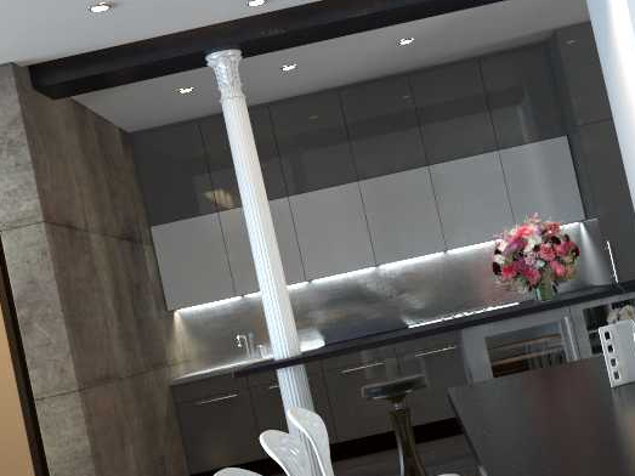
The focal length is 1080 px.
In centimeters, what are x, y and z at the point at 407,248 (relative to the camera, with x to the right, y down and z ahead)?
(75, 9, 892)

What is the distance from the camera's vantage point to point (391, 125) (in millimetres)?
8992

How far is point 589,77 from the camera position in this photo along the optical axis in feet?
27.8

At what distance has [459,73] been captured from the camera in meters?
8.97

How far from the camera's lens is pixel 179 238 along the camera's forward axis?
29.8 feet

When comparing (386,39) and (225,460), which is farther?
(225,460)

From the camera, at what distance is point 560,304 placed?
6.16 metres

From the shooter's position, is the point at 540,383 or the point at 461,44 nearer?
the point at 540,383

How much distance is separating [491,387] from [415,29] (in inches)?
164

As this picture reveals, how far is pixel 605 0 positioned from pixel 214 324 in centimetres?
442

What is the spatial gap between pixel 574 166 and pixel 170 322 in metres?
3.63

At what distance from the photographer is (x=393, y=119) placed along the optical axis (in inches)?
354

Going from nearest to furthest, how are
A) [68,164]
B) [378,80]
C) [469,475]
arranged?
[469,475], [68,164], [378,80]

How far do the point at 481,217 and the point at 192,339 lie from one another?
8.87 ft

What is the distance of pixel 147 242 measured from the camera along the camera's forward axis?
8.95 metres

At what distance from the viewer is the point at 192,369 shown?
370 inches

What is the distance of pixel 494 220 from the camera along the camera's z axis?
8.88 metres

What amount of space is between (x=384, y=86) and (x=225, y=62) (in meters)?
2.48

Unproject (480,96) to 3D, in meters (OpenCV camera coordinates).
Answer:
(1.36, -1.18, 8.95)

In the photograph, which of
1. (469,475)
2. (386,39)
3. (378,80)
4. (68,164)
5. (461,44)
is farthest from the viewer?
(378,80)

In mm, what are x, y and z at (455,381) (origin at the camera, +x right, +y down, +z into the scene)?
(1091, 1134, 8416)

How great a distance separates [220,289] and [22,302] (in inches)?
109

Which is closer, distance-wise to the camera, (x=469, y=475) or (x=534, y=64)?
(x=469, y=475)
